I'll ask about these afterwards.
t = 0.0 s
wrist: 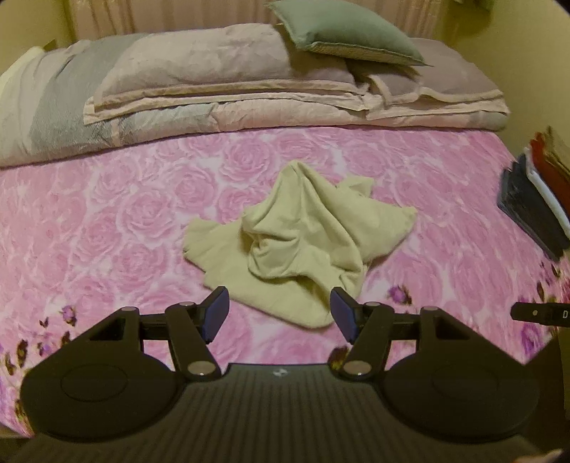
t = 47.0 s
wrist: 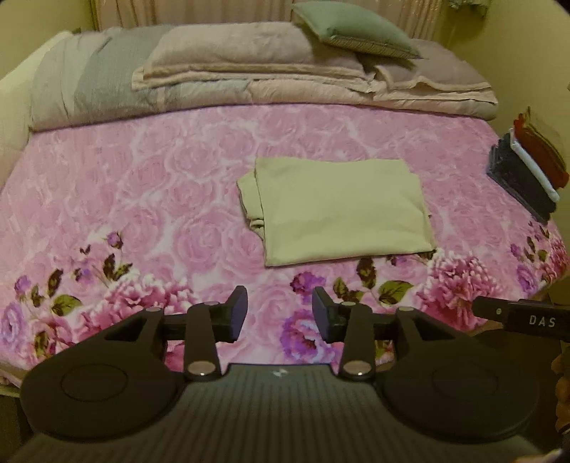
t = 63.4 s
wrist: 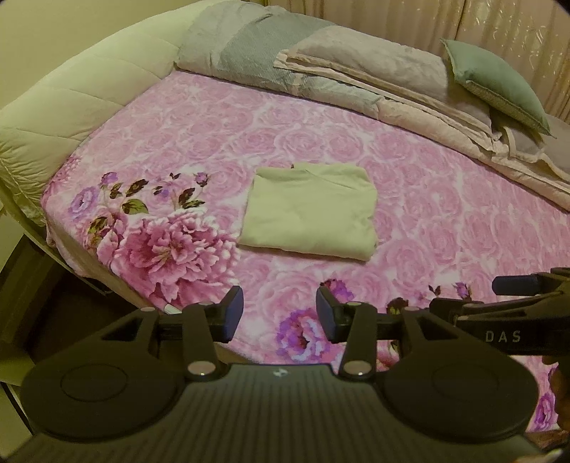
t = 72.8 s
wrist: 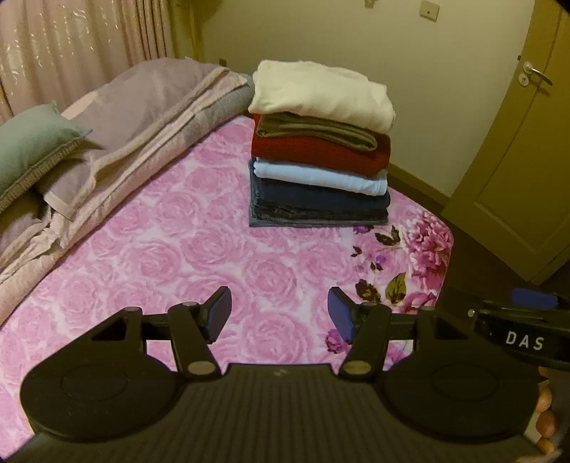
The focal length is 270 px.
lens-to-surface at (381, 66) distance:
44.8 in
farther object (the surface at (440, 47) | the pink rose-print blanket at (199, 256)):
the surface at (440, 47)
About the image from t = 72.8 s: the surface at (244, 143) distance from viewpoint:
30.4 in
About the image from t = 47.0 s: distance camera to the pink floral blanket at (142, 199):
20.8 in
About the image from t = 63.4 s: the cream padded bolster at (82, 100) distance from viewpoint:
25.6 in
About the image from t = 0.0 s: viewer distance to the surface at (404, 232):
18.7 in
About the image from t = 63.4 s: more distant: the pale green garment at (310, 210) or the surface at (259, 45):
the surface at (259, 45)
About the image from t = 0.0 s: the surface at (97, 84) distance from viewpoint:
21.1 in
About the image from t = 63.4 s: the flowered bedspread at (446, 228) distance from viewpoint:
20.6 in
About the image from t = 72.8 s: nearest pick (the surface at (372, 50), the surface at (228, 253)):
the surface at (228, 253)
